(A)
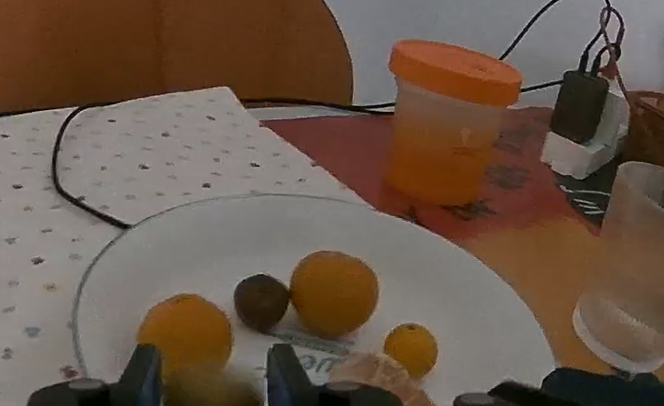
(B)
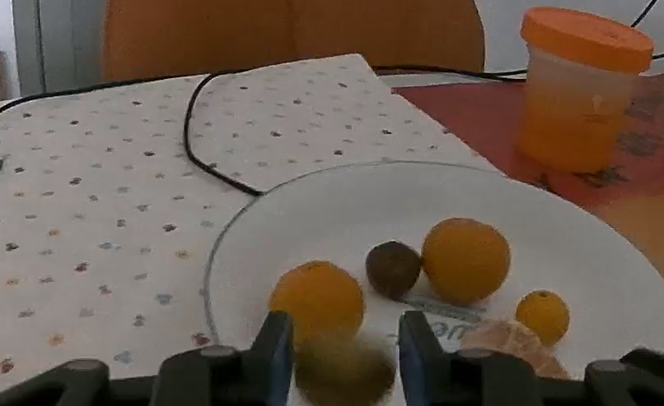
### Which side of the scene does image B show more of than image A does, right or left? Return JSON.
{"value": "left"}

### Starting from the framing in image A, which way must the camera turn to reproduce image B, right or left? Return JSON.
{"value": "left"}

